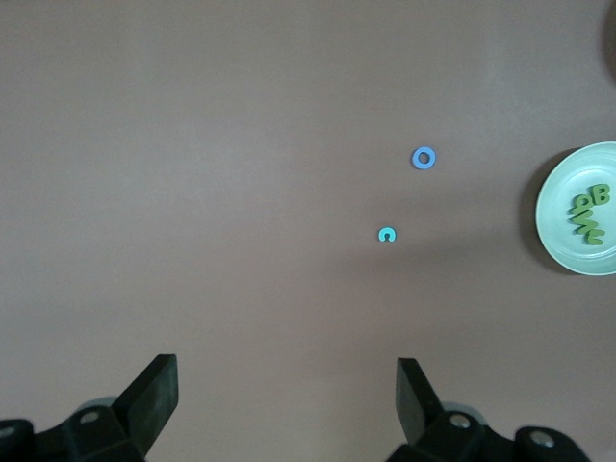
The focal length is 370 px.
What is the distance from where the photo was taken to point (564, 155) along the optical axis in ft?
1.845

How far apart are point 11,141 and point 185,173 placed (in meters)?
0.273

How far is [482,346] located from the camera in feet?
1.992

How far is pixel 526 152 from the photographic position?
1.845 ft

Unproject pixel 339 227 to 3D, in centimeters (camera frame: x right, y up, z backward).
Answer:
(4.4, 1.2, -58.2)

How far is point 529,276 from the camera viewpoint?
59.0 centimetres

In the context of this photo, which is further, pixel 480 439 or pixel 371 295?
pixel 371 295

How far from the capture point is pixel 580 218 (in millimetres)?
567

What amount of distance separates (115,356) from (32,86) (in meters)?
0.442

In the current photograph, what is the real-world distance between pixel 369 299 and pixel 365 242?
0.094 m

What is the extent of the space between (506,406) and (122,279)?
0.669m

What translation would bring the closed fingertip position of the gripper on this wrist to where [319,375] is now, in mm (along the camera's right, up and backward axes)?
(24, -171, -454)

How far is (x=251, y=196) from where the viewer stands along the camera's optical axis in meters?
0.577

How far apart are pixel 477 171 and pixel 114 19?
588mm

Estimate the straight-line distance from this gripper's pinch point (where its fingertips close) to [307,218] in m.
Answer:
0.426

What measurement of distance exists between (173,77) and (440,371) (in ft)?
2.052

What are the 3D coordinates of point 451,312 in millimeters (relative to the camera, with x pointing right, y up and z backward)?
(227, -124, -599)

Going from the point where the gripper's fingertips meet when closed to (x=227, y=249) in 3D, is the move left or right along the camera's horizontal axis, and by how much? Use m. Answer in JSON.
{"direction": "left", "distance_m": 0.121}

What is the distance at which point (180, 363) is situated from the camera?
618 mm

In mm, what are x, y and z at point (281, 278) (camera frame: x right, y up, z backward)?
(-47, -69, -595)

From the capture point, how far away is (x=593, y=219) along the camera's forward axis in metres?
0.570

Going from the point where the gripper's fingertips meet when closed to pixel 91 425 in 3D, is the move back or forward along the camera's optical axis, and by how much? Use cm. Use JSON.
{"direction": "back", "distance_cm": 6.4}

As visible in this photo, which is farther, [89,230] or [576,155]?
[89,230]

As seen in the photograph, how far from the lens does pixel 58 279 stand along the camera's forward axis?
0.600 meters

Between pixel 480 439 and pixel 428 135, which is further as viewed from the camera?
pixel 428 135
